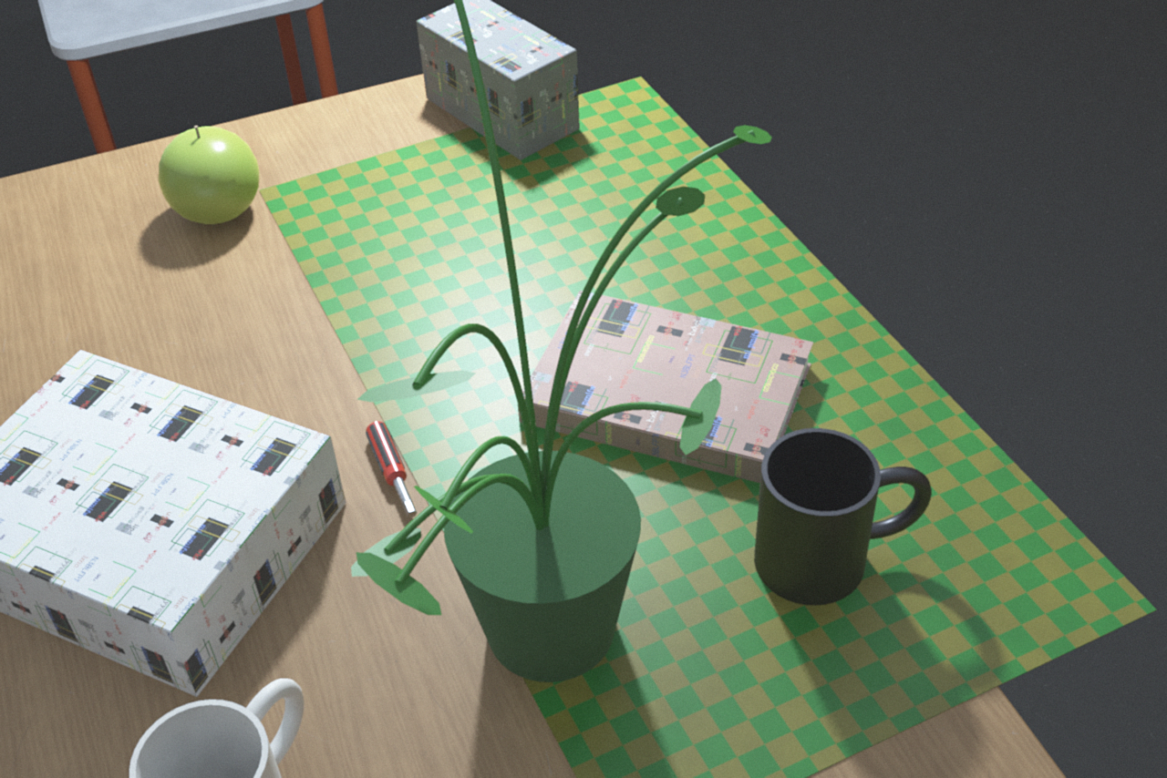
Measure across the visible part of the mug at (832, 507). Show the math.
Actual size: about 10.2 cm
Opposite edges: (786, 598), (864, 445)
Size in the image = sqrt((864 - 786)^2 + (598 - 445)^2) = 172 px
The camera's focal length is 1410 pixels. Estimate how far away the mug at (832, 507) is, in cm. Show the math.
Depth = focal length * actual size / size in the image = 1410 * 10.2 / 172 = 83.6 cm
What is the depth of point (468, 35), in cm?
64.6
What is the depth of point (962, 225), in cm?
250.4
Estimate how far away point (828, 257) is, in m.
2.453
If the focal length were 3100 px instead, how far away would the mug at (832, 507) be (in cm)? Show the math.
Depth = focal length * actual size / size in the image = 3100 * 10.2 / 172 = 183.8 cm
